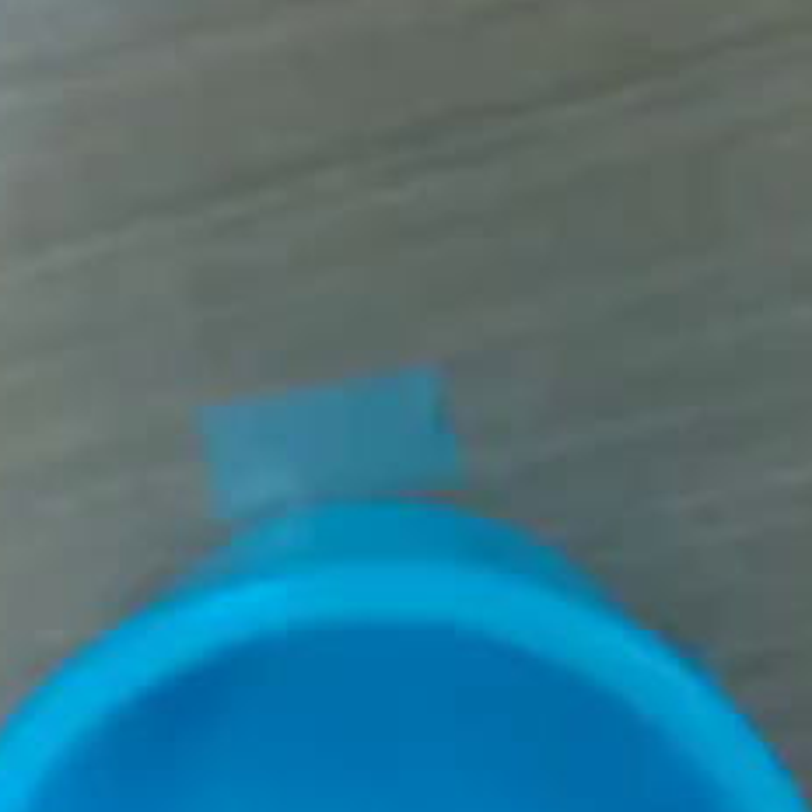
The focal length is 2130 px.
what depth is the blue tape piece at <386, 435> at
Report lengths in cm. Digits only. 28.7
